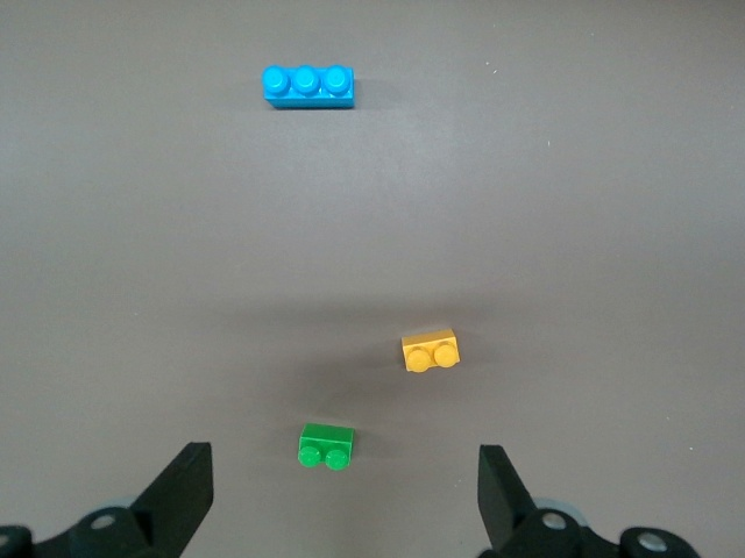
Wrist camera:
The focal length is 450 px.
The depth of the yellow block at (x=430, y=351) is 50.9 cm.
The width across the green brick at (x=327, y=445) works out to 6.2 cm.
The distance separating the yellow block at (x=430, y=351) and the green brick at (x=327, y=445) is roughly 16.9 cm.
